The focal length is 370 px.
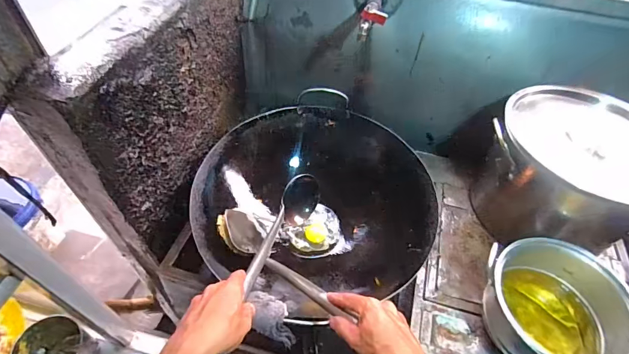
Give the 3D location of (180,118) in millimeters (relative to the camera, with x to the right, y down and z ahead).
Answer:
(-262, -114, 731)

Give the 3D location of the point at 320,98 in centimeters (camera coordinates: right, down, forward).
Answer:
(1.3, -18.1, 85.8)

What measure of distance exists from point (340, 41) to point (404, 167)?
0.335m

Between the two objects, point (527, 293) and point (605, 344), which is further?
point (527, 293)

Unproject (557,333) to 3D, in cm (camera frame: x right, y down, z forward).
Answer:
(42.6, 27.4, 65.5)

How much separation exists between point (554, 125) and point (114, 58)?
76.2 cm

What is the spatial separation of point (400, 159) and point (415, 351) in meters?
0.464

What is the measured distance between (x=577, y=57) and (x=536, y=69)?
93 millimetres

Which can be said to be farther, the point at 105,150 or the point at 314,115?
the point at 314,115

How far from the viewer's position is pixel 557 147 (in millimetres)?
689

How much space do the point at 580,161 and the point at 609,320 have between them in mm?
271

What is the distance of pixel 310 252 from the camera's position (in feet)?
2.574

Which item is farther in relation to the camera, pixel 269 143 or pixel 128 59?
pixel 269 143

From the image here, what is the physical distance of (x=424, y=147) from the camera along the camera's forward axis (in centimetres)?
99.2

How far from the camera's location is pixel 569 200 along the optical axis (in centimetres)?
67.7

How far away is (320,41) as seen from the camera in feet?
2.887

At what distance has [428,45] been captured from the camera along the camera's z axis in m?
0.833

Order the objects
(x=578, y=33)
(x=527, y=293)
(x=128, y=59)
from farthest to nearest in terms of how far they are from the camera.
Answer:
(x=578, y=33), (x=527, y=293), (x=128, y=59)

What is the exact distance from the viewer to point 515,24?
31.77 inches

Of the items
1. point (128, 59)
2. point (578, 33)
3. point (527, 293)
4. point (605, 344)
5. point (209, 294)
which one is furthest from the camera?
point (578, 33)

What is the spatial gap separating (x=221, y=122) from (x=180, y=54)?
0.256 m

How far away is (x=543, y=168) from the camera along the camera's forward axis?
0.677 m

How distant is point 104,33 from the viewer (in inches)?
22.06
